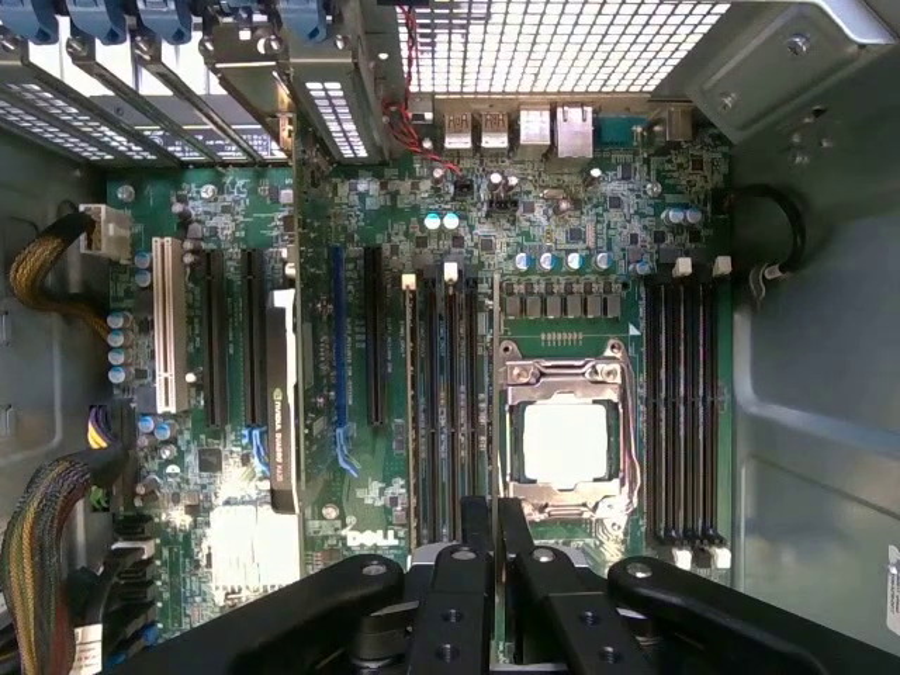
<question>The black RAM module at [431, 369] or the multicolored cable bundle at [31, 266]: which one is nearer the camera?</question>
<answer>The multicolored cable bundle.</answer>
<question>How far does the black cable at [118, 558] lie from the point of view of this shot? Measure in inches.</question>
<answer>10.6 inches.</answer>
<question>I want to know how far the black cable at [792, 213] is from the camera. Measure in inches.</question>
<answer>9.3 inches.</answer>
